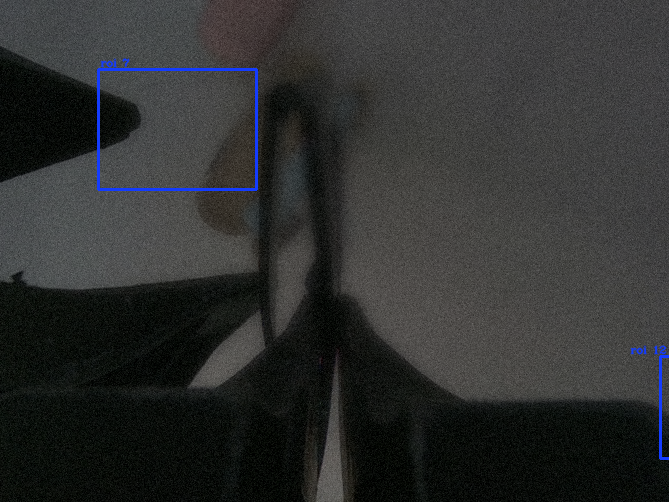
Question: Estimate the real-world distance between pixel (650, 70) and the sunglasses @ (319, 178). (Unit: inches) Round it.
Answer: 14

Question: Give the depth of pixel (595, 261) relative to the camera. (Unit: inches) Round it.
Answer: 13

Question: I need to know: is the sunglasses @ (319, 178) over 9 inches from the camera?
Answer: no

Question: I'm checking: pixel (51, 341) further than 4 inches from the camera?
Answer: no

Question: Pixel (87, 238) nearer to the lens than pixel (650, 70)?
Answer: no

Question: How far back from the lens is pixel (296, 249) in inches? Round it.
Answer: 15

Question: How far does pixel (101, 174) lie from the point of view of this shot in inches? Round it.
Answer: 17

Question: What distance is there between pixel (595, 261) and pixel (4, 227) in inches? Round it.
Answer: 21

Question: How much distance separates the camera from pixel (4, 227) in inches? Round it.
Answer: 17

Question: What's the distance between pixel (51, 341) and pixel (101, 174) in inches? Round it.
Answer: 16

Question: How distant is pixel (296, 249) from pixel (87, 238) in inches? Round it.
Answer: 8

